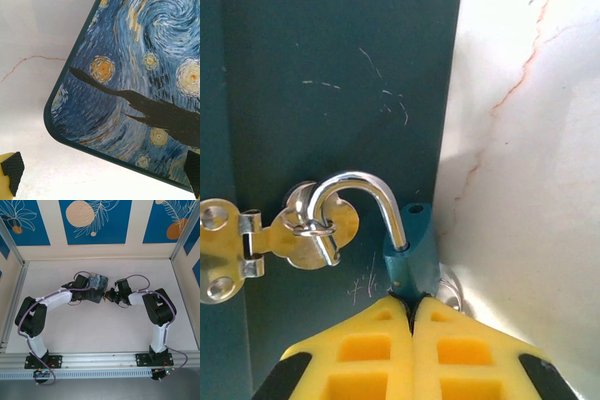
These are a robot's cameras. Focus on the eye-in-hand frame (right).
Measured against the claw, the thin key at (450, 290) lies right.
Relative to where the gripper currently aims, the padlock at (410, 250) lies 0 cm left and 2 cm up.
